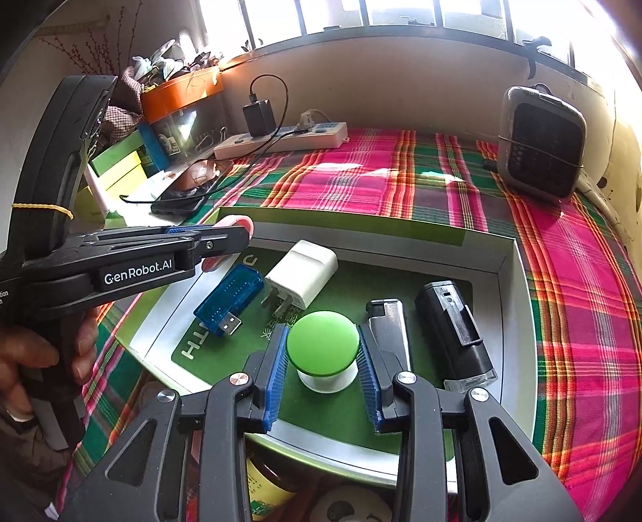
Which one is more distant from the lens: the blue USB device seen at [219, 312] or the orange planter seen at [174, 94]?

The orange planter.

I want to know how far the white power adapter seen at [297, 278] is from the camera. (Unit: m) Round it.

0.16 m.

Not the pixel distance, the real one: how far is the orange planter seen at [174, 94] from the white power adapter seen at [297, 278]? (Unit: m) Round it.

0.54 m.

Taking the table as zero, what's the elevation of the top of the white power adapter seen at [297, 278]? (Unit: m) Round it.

0.02 m.

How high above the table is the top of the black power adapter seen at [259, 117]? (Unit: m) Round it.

0.09 m.

